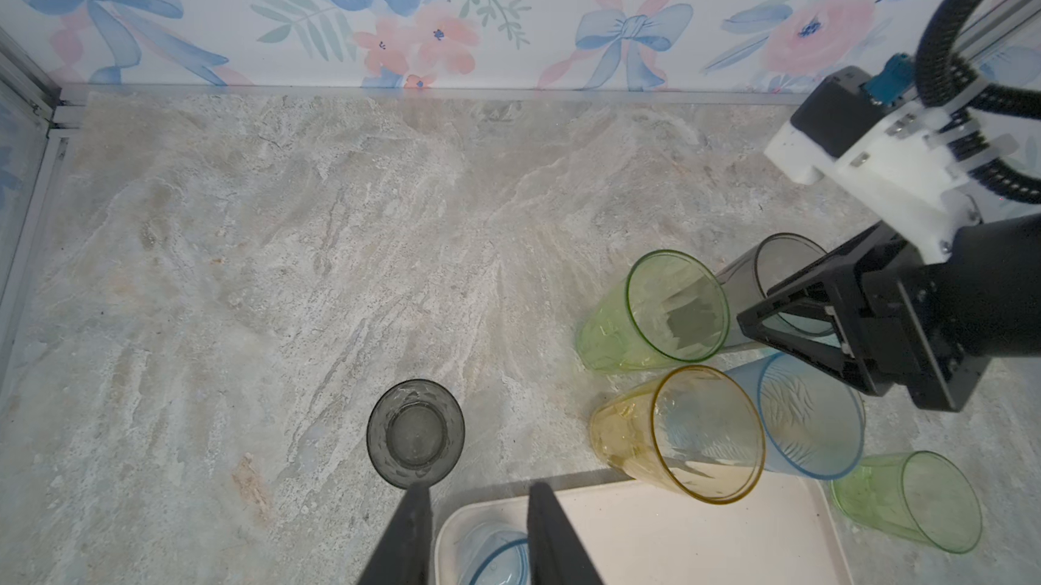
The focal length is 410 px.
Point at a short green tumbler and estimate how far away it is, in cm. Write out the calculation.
Location: (904, 494)
Edges: (896, 535), (923, 451)
Apparent size = √((923 - 896)² + (535 - 451)²) = 88 px
Real size ≈ 7.3 cm
Depth = focal length × real size / apparent size = 410 × 7.3 / 88 = 34.0 cm
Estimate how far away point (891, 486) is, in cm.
35.7
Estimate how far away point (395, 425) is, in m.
0.38
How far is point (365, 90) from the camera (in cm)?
50.7
